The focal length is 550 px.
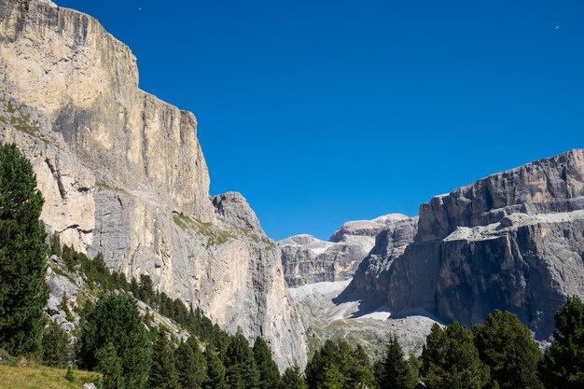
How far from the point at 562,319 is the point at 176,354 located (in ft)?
150

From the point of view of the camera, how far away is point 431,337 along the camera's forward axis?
57281 mm

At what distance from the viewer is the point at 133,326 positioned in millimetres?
42969

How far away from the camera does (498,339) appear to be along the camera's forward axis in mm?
58375

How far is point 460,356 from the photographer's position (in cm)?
5312

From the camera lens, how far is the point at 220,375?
65.9 meters

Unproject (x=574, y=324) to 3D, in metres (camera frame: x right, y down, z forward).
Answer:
(23.37, 10.74, 45.38)

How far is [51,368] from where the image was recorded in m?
33.3

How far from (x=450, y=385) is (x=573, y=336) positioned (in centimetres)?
1256

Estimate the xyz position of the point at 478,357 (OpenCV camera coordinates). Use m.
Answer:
(18.52, 16.25, 54.53)

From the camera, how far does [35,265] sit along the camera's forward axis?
35.3 metres

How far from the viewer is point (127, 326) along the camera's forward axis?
4281 cm

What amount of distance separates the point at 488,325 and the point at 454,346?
16.6 meters

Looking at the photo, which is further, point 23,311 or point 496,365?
point 496,365

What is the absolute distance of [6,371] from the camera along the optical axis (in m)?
29.4

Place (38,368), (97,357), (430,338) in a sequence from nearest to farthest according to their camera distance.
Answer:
1. (38,368)
2. (97,357)
3. (430,338)

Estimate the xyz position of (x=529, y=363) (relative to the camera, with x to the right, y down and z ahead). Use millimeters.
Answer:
(24212, 17220, 55875)

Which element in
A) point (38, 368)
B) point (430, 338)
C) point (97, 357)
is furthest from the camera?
point (430, 338)

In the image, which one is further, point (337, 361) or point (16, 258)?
point (337, 361)

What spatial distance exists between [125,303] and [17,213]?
12184mm

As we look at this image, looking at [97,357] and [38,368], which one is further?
[97,357]

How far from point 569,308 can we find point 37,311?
4191cm

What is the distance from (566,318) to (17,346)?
4218 cm
